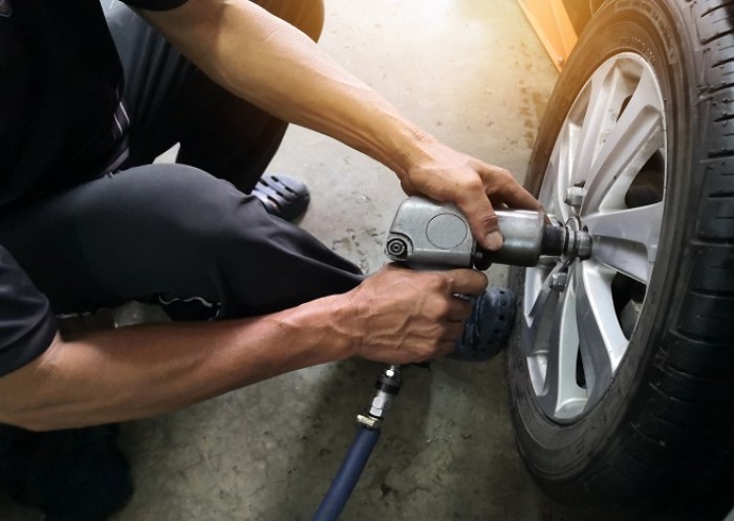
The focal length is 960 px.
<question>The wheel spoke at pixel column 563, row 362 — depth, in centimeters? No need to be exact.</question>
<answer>109 centimeters</answer>
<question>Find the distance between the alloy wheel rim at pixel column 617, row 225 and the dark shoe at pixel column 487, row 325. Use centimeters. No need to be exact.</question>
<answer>28 centimeters</answer>
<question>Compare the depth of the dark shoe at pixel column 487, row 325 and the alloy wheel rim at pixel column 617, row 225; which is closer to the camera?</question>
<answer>The alloy wheel rim</answer>
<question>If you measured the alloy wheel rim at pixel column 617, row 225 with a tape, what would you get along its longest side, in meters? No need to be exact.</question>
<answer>0.42 meters</answer>
